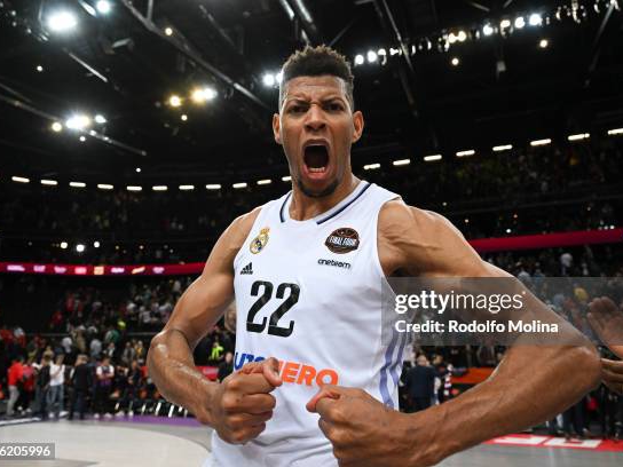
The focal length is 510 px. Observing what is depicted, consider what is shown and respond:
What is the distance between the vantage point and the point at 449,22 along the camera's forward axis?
15150mm

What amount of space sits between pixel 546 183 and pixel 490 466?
53.9 feet

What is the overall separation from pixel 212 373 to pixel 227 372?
4243 millimetres

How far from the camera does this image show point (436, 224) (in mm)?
1848

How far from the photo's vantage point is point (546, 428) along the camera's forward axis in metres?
10.5

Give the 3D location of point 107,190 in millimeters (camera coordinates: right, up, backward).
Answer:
(-11568, 2429, -29298)

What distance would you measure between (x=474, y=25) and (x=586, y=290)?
41.5 ft

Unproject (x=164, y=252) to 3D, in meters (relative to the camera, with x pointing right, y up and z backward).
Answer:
(-7.97, -1.02, -27.98)

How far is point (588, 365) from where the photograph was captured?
1.38 metres

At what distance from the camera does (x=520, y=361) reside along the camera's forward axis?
140 cm

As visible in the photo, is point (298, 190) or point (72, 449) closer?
point (298, 190)

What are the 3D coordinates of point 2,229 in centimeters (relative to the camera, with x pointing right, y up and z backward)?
(-1536, 20, -2583)

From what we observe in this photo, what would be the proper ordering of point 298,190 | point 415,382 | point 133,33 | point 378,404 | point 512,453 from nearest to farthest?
point 378,404 < point 298,190 < point 512,453 < point 415,382 < point 133,33

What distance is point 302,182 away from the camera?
82.6 inches

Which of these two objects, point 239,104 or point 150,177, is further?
point 150,177

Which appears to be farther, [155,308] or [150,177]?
[150,177]

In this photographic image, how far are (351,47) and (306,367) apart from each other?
16030 mm

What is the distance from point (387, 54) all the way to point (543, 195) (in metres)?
9.64

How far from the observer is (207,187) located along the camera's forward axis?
2947 cm

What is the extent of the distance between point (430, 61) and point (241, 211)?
13245mm

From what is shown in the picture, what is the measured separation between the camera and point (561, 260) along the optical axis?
1751cm

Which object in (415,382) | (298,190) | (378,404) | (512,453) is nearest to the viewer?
(378,404)

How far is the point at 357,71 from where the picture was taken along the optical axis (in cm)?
1698
